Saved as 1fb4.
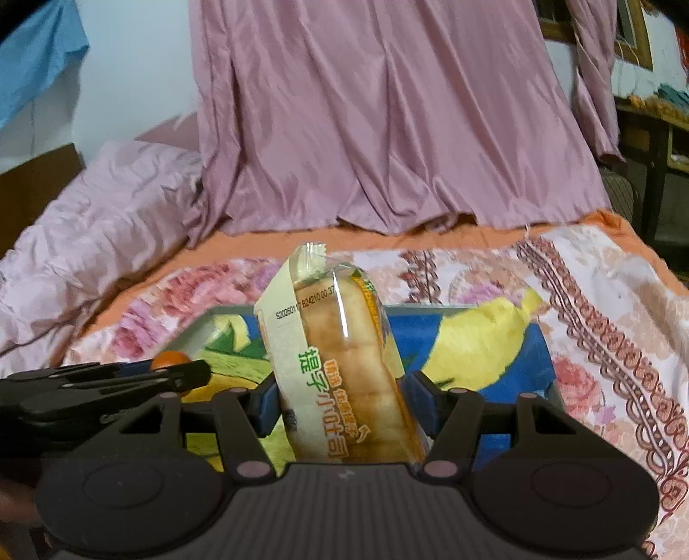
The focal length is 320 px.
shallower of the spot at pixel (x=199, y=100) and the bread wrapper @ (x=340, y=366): bread wrapper @ (x=340, y=366)
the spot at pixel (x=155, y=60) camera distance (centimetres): 88.0
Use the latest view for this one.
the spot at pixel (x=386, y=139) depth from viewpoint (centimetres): 65.4
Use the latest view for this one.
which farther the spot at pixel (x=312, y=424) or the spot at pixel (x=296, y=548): spot at pixel (x=312, y=424)
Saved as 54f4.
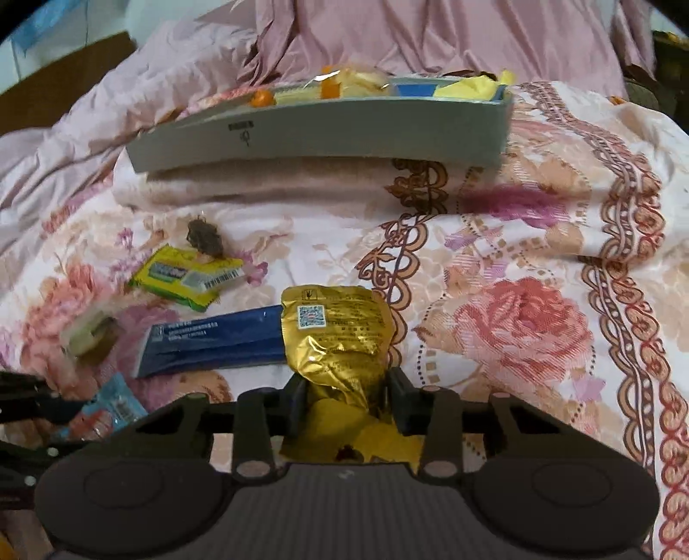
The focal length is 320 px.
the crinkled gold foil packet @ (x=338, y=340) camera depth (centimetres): 14.0
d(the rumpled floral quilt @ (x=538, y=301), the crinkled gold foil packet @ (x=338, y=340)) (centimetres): 13.2
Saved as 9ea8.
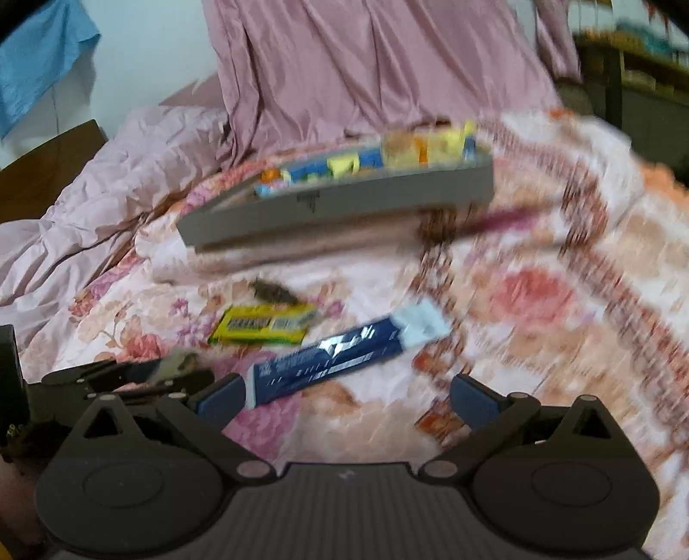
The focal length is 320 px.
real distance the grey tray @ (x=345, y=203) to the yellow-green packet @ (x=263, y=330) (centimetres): 14.4
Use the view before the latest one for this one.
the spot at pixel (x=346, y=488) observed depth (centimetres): 5.1
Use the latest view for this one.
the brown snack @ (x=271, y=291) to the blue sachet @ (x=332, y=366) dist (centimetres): 13.0
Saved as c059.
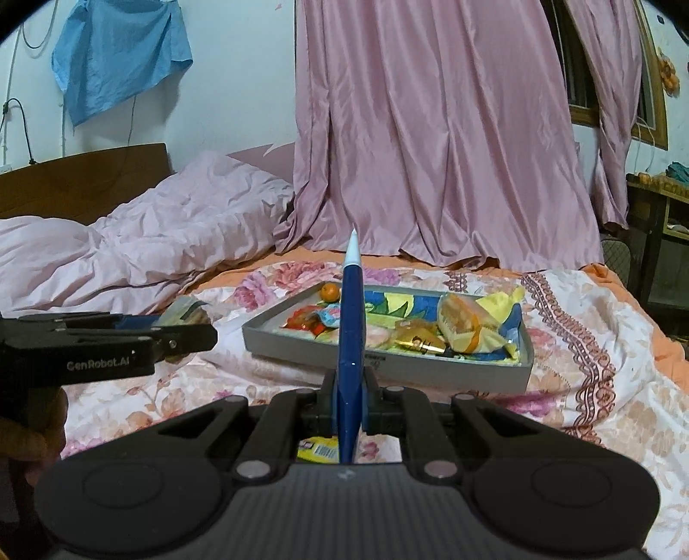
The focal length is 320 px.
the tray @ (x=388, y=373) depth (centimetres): 33.7
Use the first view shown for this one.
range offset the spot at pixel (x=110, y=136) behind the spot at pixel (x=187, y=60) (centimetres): 18.8
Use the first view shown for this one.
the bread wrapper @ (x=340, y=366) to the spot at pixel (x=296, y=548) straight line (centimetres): 7.7
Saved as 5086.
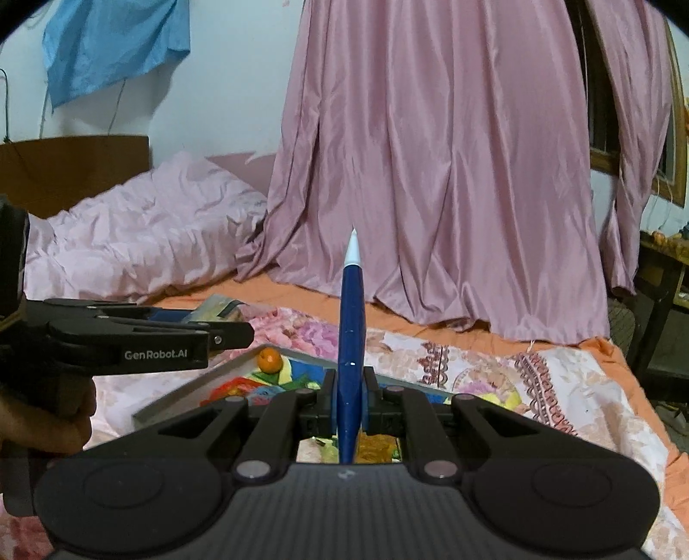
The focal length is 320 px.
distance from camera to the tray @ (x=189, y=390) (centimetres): 32.9
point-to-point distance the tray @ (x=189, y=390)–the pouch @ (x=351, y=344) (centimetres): 28.5
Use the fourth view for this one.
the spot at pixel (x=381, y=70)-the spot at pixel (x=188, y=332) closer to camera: spot at pixel (x=188, y=332)
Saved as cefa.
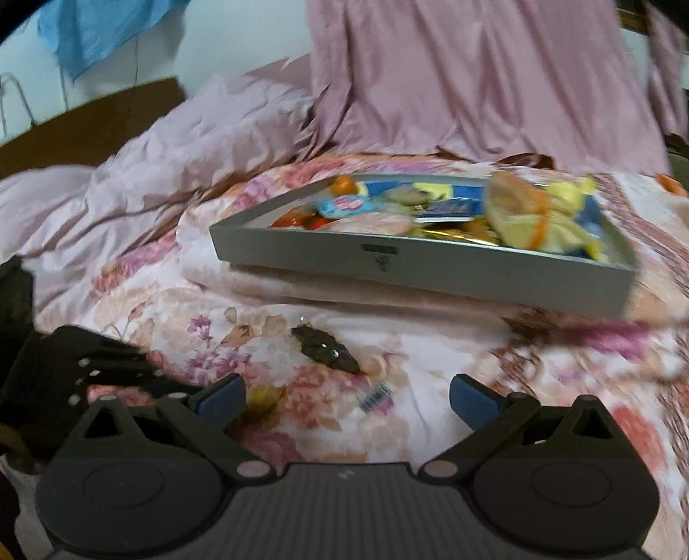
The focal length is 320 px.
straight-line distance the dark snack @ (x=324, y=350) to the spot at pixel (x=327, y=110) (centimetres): 91.4
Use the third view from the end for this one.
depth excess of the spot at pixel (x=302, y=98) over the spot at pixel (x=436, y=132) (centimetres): 16.7
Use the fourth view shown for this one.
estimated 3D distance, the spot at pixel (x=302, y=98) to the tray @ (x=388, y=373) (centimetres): 116.3
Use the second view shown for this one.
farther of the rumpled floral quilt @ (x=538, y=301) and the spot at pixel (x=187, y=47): spot at pixel (x=187, y=47)
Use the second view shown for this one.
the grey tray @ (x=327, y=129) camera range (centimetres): 17.1
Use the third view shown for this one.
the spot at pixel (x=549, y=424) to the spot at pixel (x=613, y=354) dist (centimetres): 18.6
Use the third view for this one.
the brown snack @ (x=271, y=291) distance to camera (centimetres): 34.3
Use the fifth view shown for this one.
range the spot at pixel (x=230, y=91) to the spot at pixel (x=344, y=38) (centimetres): 69.9
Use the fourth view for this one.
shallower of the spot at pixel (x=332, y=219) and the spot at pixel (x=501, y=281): spot at pixel (x=501, y=281)
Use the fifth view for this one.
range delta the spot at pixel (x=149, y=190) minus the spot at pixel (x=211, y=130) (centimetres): -33.9
